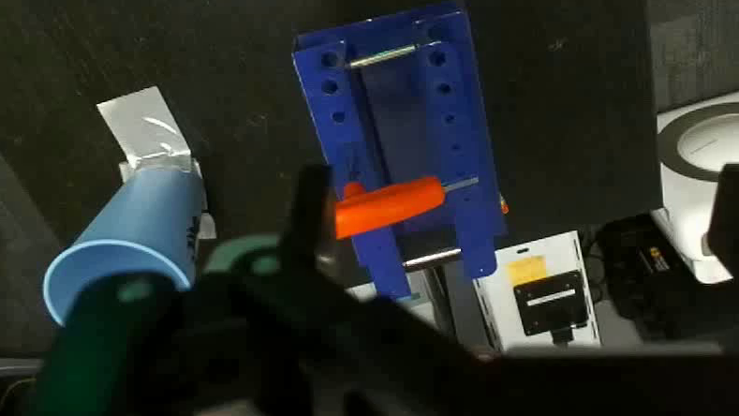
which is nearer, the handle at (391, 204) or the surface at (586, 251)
the handle at (391, 204)
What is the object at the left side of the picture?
It is a light blue cup lying on its side.
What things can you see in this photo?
There is a light blue cup, silver tape, a blue holder with holes, an orange-handled tool, parts of a dark gripper, and some white and black equipment.
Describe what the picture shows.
A gripper reaches over a dark surface where an orange-handled tool sits at a blue rack with holes, with a tipped cup taped down nearby and equipment in the background.
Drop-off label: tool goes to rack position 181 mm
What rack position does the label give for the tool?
181 mm
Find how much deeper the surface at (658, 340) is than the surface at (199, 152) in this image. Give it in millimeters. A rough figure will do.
822 mm
